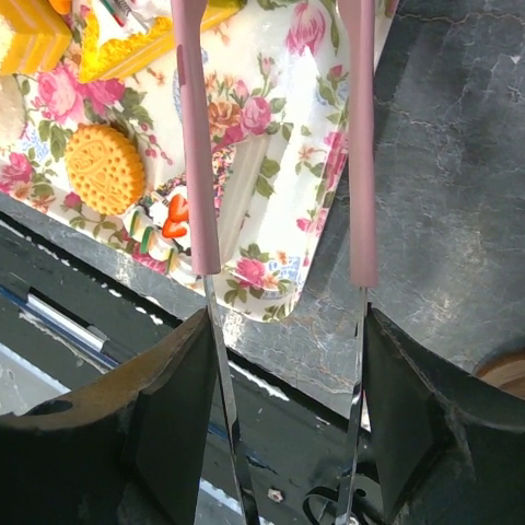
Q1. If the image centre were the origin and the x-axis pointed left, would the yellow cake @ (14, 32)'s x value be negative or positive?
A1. positive

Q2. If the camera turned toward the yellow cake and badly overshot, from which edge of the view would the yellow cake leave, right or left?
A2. right

